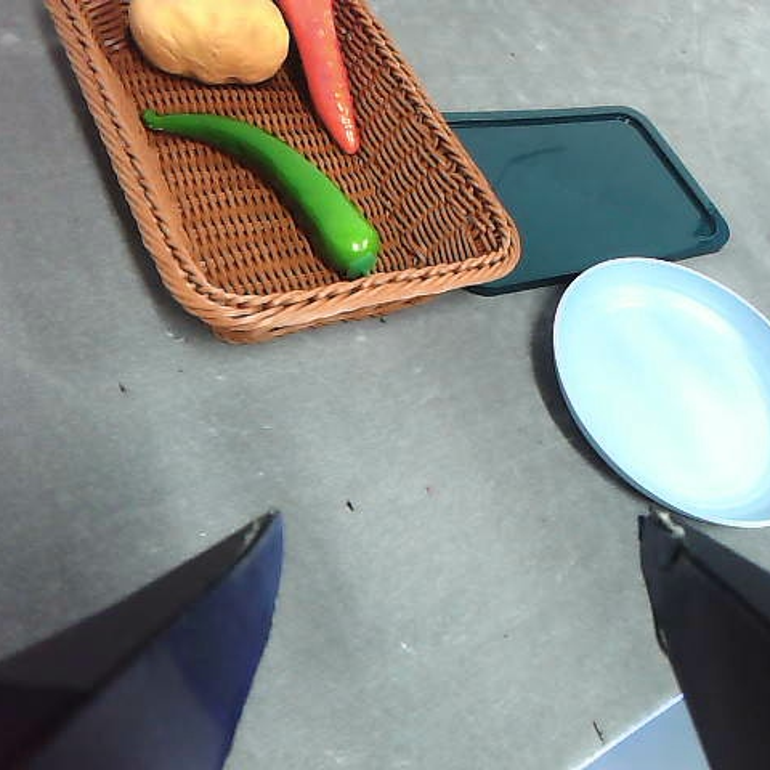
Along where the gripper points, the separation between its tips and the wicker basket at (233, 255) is 28.7 cm.
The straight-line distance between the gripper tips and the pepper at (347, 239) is 29.0 cm.
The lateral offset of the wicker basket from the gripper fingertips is 12.7 cm left.
